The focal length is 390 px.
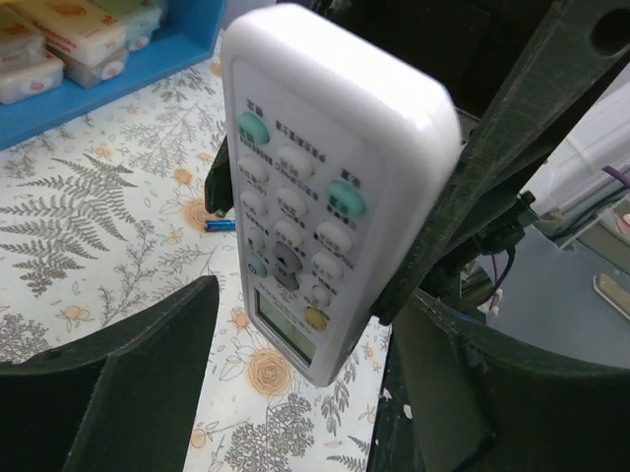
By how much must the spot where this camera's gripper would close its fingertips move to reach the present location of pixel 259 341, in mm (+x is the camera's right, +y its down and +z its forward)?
(-42, 74, 197)

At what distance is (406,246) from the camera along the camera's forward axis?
7.4cm

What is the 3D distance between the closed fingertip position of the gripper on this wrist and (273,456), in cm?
21.1

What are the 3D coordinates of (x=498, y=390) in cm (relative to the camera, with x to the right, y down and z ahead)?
(3.2, 2.5, 6.4)

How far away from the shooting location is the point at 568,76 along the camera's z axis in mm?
83

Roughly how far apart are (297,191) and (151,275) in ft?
0.975

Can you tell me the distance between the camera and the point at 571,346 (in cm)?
55.2

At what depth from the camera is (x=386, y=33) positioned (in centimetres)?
13.1

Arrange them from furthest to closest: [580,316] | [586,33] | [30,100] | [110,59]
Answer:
[580,316] → [110,59] → [30,100] → [586,33]

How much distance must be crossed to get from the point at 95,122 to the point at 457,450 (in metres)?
0.451

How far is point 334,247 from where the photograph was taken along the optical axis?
0.253ft

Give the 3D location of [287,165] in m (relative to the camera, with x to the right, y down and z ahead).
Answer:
(-0.004, -0.014, 0.072)

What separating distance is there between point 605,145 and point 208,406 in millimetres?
430

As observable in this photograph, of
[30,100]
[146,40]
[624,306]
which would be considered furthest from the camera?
[624,306]

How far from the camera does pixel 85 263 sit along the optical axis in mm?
319

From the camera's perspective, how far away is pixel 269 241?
101mm

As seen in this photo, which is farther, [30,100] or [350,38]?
[30,100]

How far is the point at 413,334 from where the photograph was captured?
0.114 m

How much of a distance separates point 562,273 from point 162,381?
2.448 ft

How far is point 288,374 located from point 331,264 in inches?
11.11

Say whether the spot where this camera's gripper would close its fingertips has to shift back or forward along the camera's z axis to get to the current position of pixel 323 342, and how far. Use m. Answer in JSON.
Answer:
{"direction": "back", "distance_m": 0.032}

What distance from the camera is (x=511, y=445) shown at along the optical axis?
0.064 meters

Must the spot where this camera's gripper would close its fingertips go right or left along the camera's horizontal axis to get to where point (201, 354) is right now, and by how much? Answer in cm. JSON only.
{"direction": "left", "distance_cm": 3.3}

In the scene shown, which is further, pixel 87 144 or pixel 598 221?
pixel 598 221

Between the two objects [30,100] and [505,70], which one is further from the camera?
[30,100]

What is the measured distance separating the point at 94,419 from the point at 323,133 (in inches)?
2.37

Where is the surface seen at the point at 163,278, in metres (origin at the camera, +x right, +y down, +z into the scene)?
(-0.127, 0.035, 0.342)
